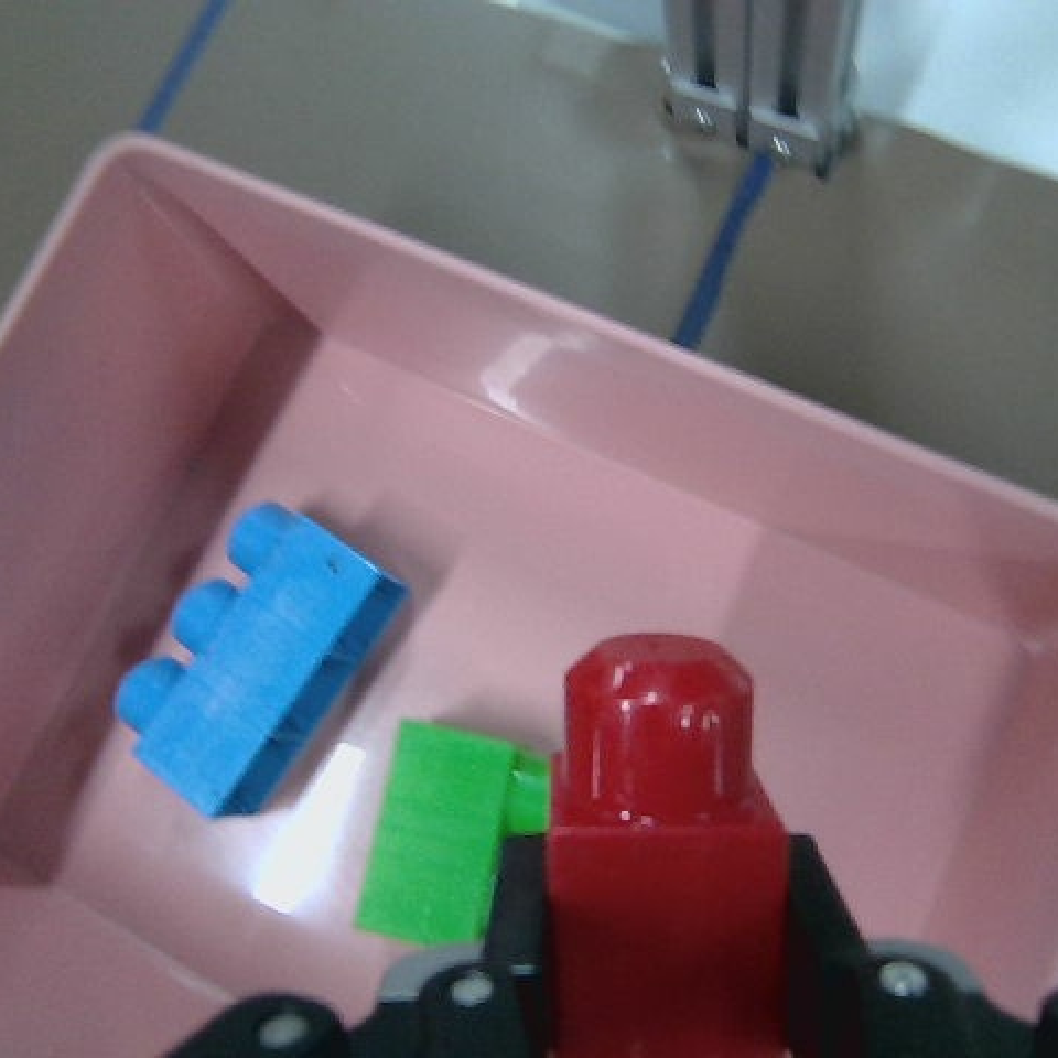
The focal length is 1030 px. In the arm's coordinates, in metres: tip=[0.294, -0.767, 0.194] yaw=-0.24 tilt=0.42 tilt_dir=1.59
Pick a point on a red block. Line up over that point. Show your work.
Red block: pixel (668, 838)
Going straight down, the gripper lands at: (657, 898)
Offset right in the picture ≈ 0.003 m
Offset up in the picture ≈ 0.008 m
Picture right, in the arm's axes = (cos(yaw), sin(yaw)) = (cos(-0.24), sin(-0.24)) = (0.971, -0.238)
Picture up, in the arm's axes = (-sin(yaw), cos(yaw)) = (0.238, 0.971)
Move = offset right · picture right + offset up · picture up = 0.003 · (0.971, -0.238) + 0.008 · (0.238, 0.971) = (0.005, 0.007) m
Goal = tip + move = (0.294, -0.767) + (0.005, 0.007) = (0.299, -0.760) m
Distance to move = √(0.005² + 0.007²) = 0.009 m
Lined up before moving (within 0.02 m)? 0.009 < 0.02, so yes
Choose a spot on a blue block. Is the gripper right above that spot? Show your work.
Blue block: pixel (281, 640)
Going straight down, the gripper lands at: (657, 898)
Offset right in the picture ≈ -0.128 m
Offset up in the picture ≈ 0.072 m
Picture right, in the arm's axes = (cos(yaw), sin(yaw)) = (cos(-0.24), sin(-0.24)) = (0.971, -0.238)
Picture up, in the arm's axes = (-sin(yaw), cos(yaw)) = (0.238, 0.971)
Move = offset right · picture right + offset up · picture up = -0.128 · (0.971, -0.238) + 0.072 · (0.238, 0.971) = (-0.107, 0.100) m
Goal = tip + move = (0.294, -0.767) + (-0.107, 0.100) = (0.187, -0.667) m
Distance to move = √((-0.107)² + 0.100²) = 0.146 m
Lined up (within 0.02 m)? 0.146 ≥ 0.02, so no
